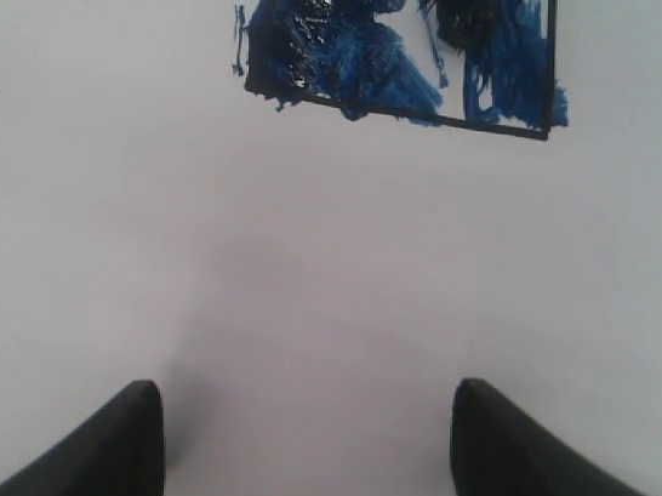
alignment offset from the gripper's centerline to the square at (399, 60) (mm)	right by 26, up by 67
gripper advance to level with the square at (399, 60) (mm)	72
